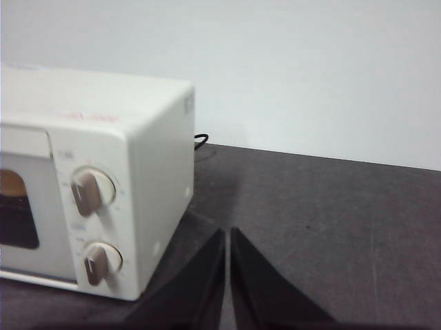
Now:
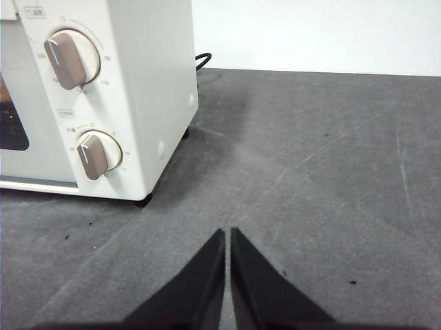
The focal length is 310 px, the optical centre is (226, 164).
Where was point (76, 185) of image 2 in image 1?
[75, 282]
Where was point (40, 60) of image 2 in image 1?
[63, 187]
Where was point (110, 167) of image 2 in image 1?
[110, 272]
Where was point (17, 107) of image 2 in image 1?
[35, 217]
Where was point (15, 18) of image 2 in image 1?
[49, 157]
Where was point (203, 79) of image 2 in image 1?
[199, 155]
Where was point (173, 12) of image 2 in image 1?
[178, 129]
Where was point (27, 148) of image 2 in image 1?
[36, 248]
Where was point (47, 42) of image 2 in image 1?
[74, 184]
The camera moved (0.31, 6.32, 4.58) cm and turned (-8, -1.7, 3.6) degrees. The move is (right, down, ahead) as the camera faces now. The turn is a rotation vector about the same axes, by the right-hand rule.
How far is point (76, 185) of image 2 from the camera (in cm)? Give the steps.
Same point in image 1: (75, 282)
Lens distortion: small
With the camera's turn undone = (75, 282) rotated by (8, 1.7, -3.6) degrees = (98, 242)
Parallax in y = 242 - 185 = 57 px
Pixels from centre = 242 - 164 = 78 px
Depth = (focal length * move down - pixels from centre * move ahead) / parallax = (310 * 6.32 - 78 * 4.58) / 57 = (1959.2 - 357.24) / 57 = 1601.96 / 57 = 28.1 cm
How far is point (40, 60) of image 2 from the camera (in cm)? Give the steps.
Same point in image 1: (63, 187)
Lens distortion: small
With the camera's turn undone = (63, 187) rotated by (8, 1.7, -3.6) degrees = (75, 153)
Parallax in y = 153 - 60 = 93 px
Pixels from centre = 153 - 164 = -11 px
Depth = (focal length * move down - pixels from centre * move ahead) / parallax = (310 * 6.32 - (-11) * 4.58) / 93 = (1959.2 - (-50.38)) / 93 = 2009.58 / 93 = 21.6 cm
